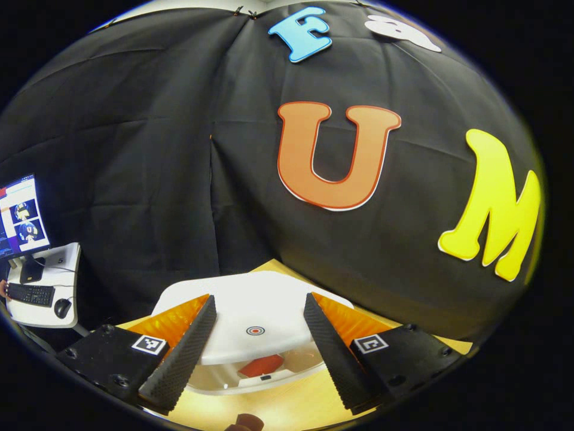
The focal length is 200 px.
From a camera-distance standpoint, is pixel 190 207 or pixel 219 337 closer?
pixel 219 337

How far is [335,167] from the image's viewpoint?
0.402 meters

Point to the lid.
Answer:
(253, 314)

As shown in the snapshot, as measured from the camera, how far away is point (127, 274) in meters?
0.575

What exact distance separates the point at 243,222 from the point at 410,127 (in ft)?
1.915

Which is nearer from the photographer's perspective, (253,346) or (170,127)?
(253,346)

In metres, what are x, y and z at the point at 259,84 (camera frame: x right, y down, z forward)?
(-0.069, -0.460, 0.453)

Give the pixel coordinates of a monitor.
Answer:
(12,216)

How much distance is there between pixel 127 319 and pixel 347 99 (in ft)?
4.741

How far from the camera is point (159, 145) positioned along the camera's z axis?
492mm

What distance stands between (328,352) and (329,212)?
371 mm

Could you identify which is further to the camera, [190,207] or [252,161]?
[190,207]

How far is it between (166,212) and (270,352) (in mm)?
659

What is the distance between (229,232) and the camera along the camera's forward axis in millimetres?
682

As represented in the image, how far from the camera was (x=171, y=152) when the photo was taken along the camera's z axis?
0.524 metres

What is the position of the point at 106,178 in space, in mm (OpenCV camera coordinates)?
(-611, -154, 421)

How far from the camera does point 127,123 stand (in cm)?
38.9

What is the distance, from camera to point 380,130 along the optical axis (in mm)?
323

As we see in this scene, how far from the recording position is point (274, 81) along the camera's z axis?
0.434m
